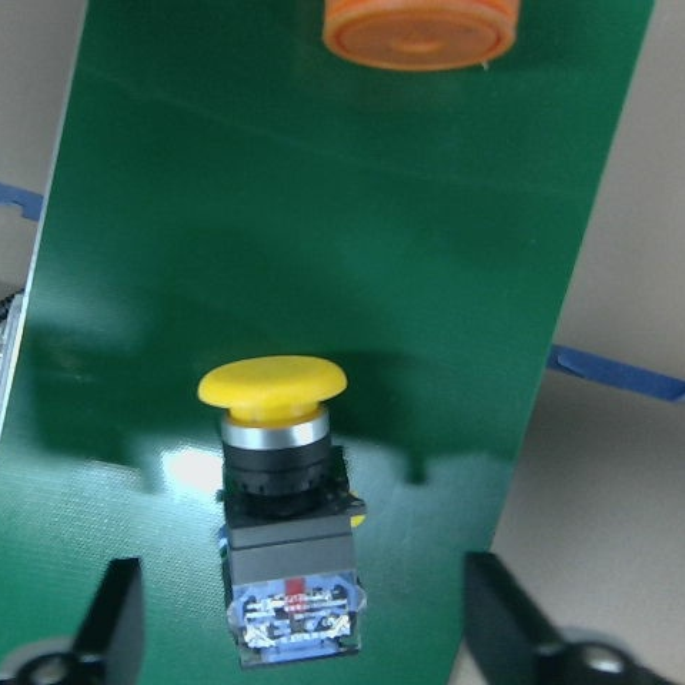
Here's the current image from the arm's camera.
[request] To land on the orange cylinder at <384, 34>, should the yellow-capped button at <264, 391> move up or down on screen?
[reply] up
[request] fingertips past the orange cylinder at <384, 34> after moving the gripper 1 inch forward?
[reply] yep
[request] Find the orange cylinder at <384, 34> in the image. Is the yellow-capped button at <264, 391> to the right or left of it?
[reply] left
